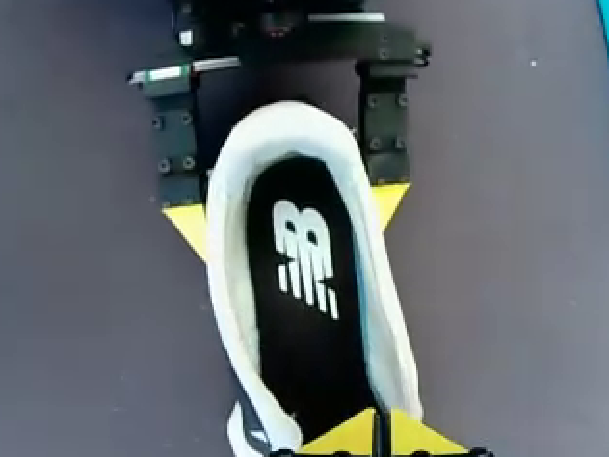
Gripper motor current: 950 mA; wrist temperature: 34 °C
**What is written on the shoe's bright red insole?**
The insole is black, not red; it has a white logo.

**Is the exposed insole located at (311,290) at less than 0.4 meters from the camera? (Y/N)**
Y

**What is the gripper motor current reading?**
The gripper motor current reads 950 mA.

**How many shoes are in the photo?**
Just one

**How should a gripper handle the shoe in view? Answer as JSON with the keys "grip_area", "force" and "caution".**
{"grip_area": "both sides of the heel", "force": "gentle to moderate", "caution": "avoid crushing the padded collar"}

